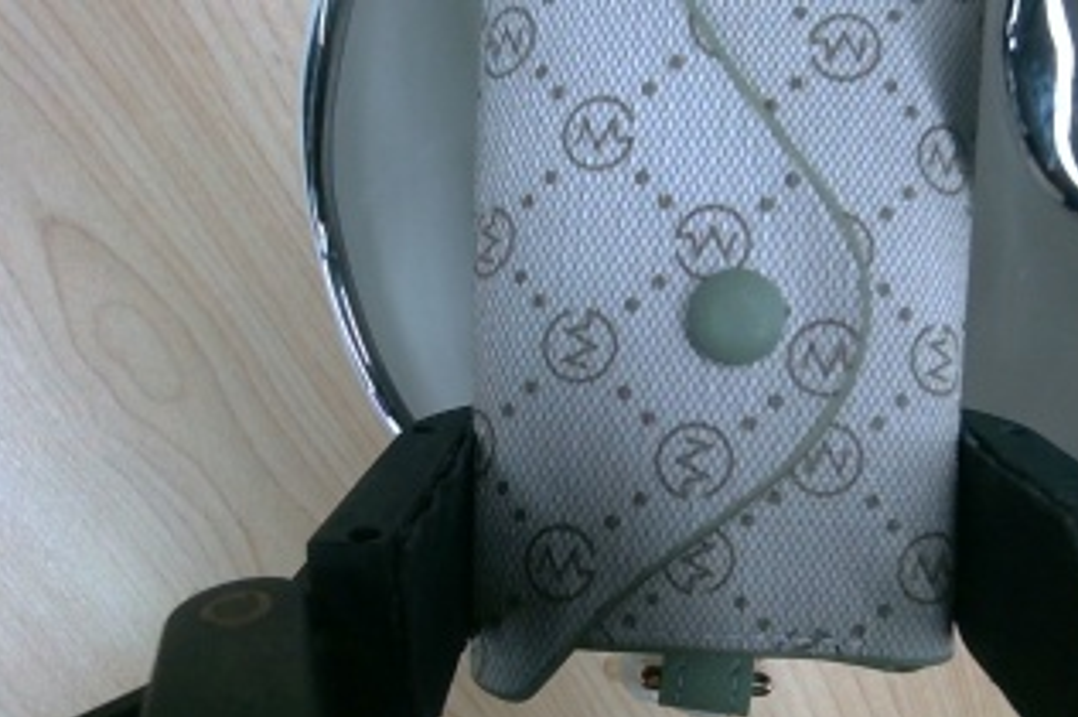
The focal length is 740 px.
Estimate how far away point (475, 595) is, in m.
0.088
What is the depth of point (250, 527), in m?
0.179
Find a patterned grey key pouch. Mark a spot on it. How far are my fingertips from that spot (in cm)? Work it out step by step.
Where the fingertips would meet: pixel (702, 452), depth ≈ 11.2 cm
Patterned grey key pouch: pixel (728, 203), depth ≈ 8.1 cm
Forward = object depth - fingertip depth = 8.1 - 11.2 = -3.1 cm
Right of the fingertips ≈ 0.0 cm
Down from the fingertips ≈ -2.9 cm
Distance = √(forward² + right² + down²) = √((-3.1)² + 0.0² + (-2.9)²) = 4.2 cm
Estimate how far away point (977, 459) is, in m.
0.084
